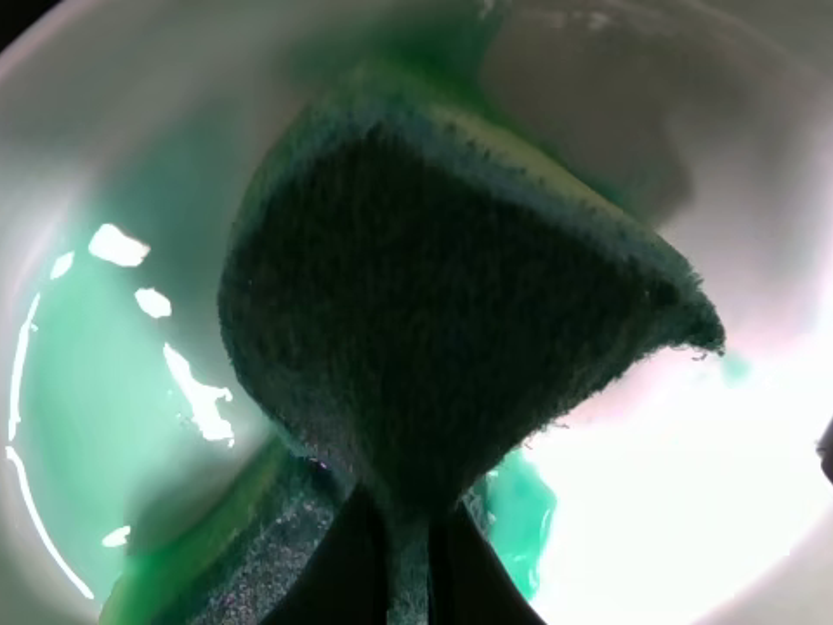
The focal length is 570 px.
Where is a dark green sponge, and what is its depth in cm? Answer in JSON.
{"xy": [448, 292], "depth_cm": 8.5}
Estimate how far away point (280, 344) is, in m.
0.089
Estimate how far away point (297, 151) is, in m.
0.084
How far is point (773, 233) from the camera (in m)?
0.099
